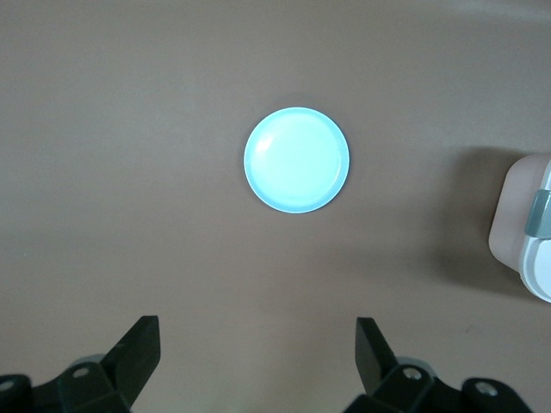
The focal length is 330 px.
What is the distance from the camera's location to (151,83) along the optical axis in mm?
607

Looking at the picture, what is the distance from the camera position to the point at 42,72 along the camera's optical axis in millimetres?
617

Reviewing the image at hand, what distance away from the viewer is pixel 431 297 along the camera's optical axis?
62.6 centimetres

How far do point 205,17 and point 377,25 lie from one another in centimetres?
30.1

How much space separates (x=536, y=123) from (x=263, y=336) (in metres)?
0.630

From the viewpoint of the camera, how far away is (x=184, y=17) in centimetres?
58.9

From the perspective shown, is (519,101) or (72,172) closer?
(519,101)

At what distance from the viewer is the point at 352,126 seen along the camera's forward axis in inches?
23.41

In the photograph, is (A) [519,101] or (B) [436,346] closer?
(A) [519,101]

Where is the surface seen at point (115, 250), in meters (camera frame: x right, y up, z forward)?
(-0.320, -0.080, 0.654)

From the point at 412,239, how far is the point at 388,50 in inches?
13.34

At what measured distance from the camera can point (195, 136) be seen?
61.5 centimetres

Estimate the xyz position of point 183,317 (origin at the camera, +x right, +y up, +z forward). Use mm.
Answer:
(-188, -215, 664)

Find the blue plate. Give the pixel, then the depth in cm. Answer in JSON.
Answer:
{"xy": [297, 159], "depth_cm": 60.1}

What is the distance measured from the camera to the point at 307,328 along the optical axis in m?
0.650

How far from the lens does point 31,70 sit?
24.34 inches

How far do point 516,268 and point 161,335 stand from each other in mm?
649
